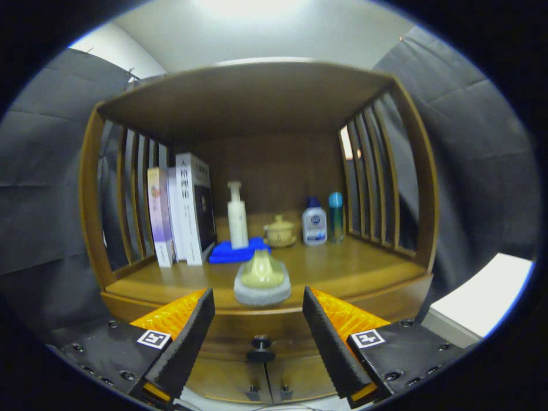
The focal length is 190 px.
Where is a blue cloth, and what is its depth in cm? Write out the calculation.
Pixel: (229, 253)
Endpoints: (210, 254), (268, 247)
Span in the image = √((268 - 210)² + (254 - 247)²) = 58 px
Real span ≈ 12.7 cm
Distance from the camera = focal length × real span / span in the image = 190 × 12.7 / 58 = 41.6 cm
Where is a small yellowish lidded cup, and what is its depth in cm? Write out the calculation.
Pixel: (280, 231)
Endpoints: (263, 233), (295, 229)
Span in the image = √((295 - 263)² + (233 - 229)²) = 32 px
Real span ≈ 8.1 cm
Distance from the camera = focal length × real span / span in the image = 190 × 8.1 / 32 = 48.1 cm
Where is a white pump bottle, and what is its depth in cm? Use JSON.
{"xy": [237, 216], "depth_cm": 45.8}
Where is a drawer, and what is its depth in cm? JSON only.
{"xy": [258, 331], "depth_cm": 19.5}
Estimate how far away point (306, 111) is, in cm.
39.1
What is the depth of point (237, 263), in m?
0.38
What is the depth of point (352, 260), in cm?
33.1
